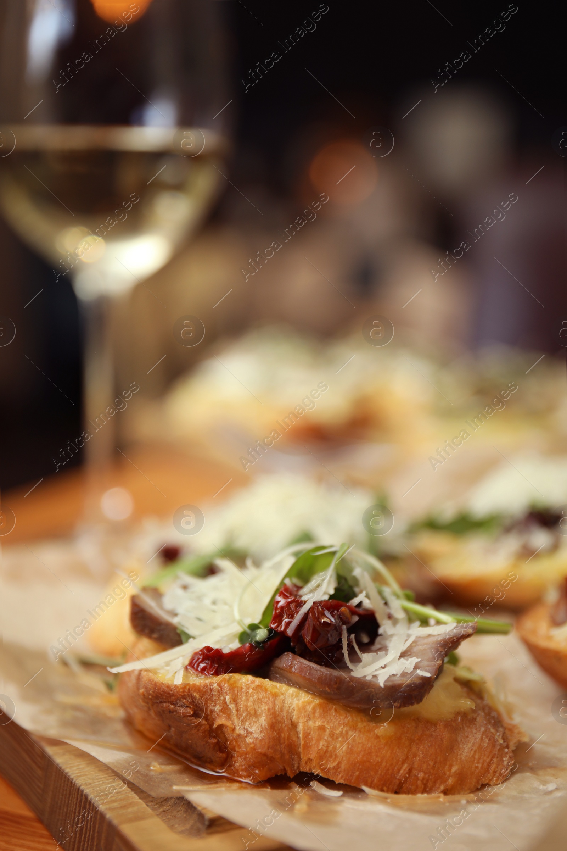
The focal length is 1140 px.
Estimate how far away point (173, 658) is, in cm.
27.1
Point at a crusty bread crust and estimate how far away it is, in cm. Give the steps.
Position in the image: (313, 734)
Edges: (122, 703), (510, 764)
Span in pixels = √((510 - 122)² + (764 - 703)²) = 393 px
Real span ≈ 8.8 cm
Distance from the camera = focal length · real span / span in pixels = 1140 · 8.8 / 393 = 25.5 cm
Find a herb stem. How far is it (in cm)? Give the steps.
Position in the image: (455, 618)
Edges: (400, 605), (510, 630)
Span in pixels = √((510 - 400)² + (630 - 605)²) = 113 px
Real span ≈ 2.7 cm
Distance from the camera = focal length · real span / span in pixels = 1140 · 2.7 / 113 = 27.2 cm
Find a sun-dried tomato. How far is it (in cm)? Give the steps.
Position in the image: (319, 624)
Edges: (272, 616), (376, 634)
Span in pixels = √((376 - 272)² + (634 - 616)²) = 106 px
Real span ≈ 2.4 cm
Distance from the camera = focal length · real span / span in pixels = 1140 · 2.4 / 106 = 25.8 cm
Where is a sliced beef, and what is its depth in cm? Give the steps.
Position in the image: (371, 688)
Edges: (269, 678), (475, 630)
Span in pixels = √((475 - 269)² + (678 - 630)²) = 212 px
Real span ≈ 4.7 cm
Distance from the camera = focal length · real span / span in pixels = 1140 · 4.7 / 212 = 25.3 cm
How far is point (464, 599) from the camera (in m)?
0.360
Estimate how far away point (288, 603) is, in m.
0.264
